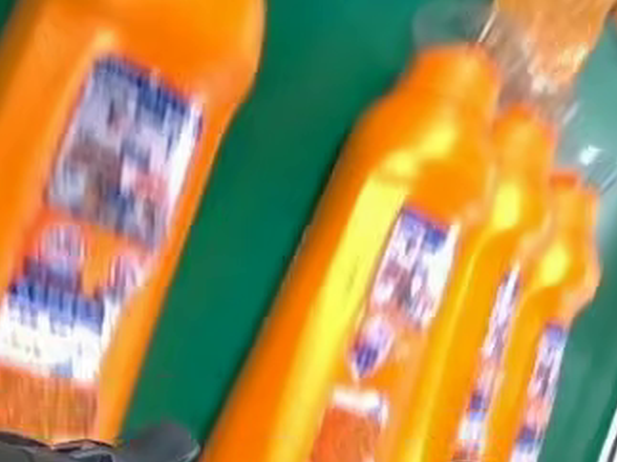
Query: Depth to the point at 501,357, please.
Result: 43.5 centimetres
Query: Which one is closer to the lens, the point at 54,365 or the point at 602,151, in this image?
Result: The point at 54,365
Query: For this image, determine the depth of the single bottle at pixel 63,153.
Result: 24.1 centimetres
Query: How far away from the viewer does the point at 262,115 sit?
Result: 36.3 centimetres
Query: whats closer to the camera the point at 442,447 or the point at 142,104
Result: The point at 142,104
